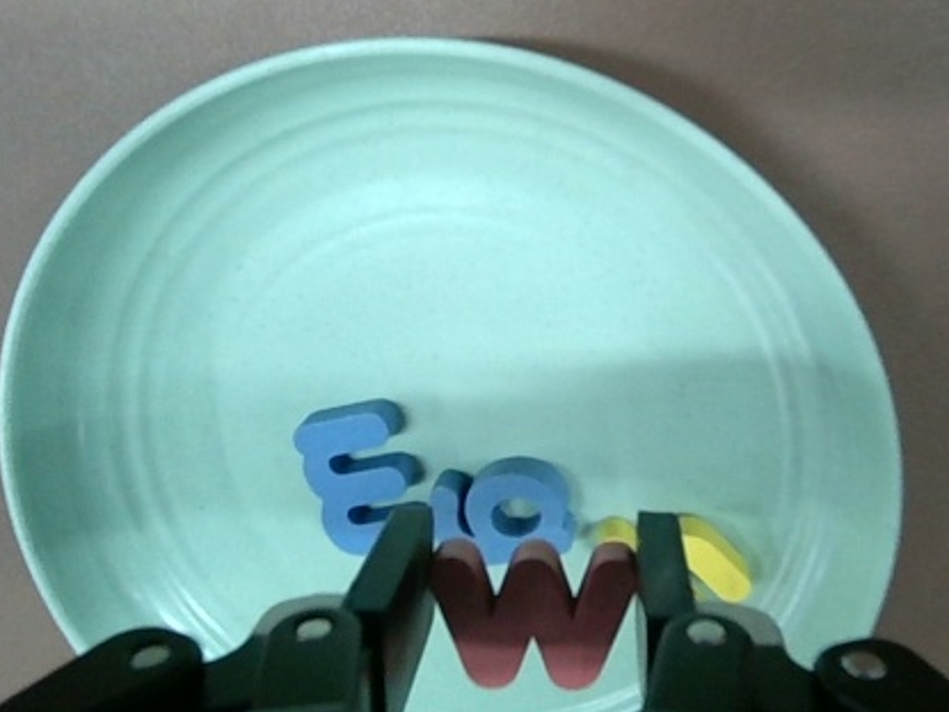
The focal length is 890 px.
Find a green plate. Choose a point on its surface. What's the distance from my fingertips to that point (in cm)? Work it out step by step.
Where the fingertips would meet: at (532, 585), depth ≈ 16.4 cm
Green plate: at (472, 234), depth ≈ 20.1 cm
Ahead = object depth - fingertip depth = 20.1 - 16.4 = 3.7 cm
Right of the fingertips ≈ -1.6 cm
Down from the fingertips ≈ -6.6 cm
Straight-line distance = √(ahead² + right² + down²) = √(3.7² + (-1.6)² + (-6.6)²) = 7.7 cm
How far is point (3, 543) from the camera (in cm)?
23.8
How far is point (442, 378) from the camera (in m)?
0.211
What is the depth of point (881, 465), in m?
0.184
